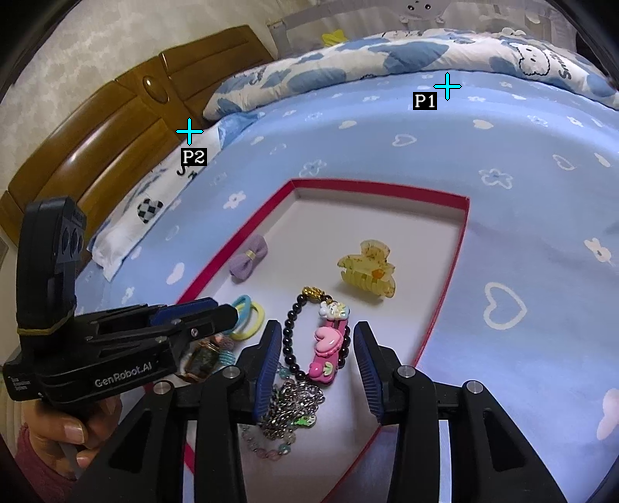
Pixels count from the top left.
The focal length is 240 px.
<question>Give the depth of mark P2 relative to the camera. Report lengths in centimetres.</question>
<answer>85.7</answer>
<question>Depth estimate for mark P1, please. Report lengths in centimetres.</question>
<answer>38.6</answer>
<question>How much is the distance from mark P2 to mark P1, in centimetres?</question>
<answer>102.7</answer>
